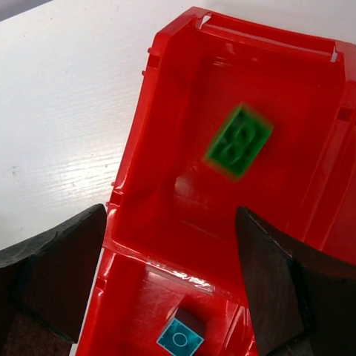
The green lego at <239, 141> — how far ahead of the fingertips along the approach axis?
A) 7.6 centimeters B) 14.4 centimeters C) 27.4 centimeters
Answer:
A
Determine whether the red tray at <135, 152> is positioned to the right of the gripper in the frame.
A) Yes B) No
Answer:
B
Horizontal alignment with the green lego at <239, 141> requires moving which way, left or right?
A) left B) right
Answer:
B
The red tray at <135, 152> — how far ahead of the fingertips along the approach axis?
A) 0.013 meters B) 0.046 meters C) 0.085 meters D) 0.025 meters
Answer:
B
